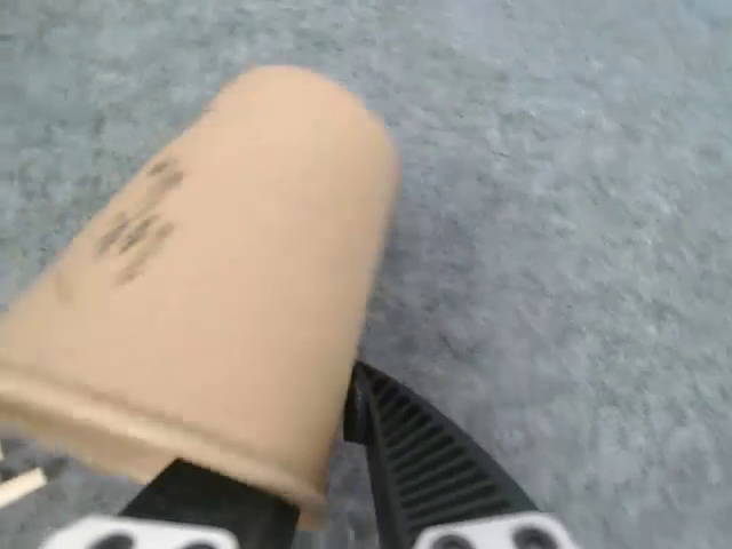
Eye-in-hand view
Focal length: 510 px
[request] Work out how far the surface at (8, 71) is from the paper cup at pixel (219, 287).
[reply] Around 13.0 cm.
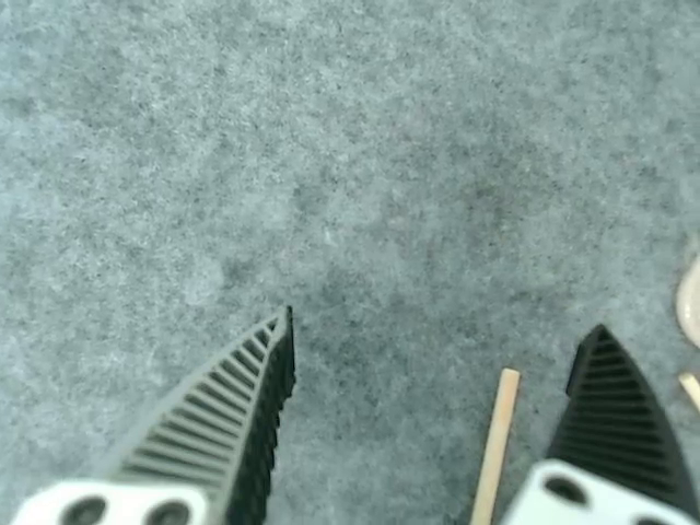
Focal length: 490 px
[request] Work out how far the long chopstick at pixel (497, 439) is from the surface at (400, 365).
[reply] Around 3.8 cm.
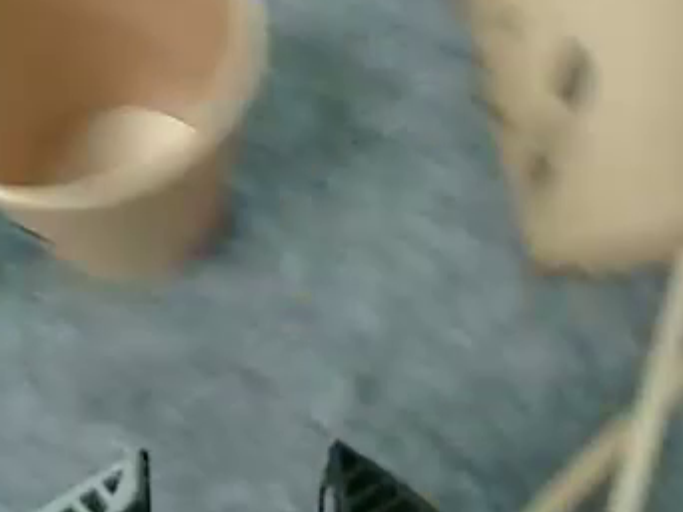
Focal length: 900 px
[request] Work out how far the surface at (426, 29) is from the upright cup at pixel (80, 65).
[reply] Around 9.8 cm.
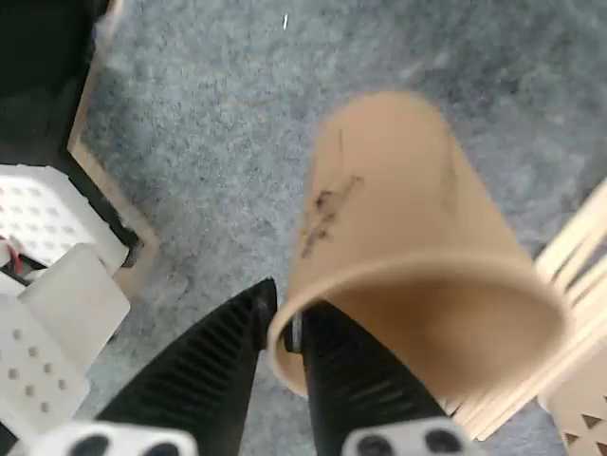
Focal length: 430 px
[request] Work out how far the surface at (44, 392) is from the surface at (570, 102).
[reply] Around 22.7 cm.
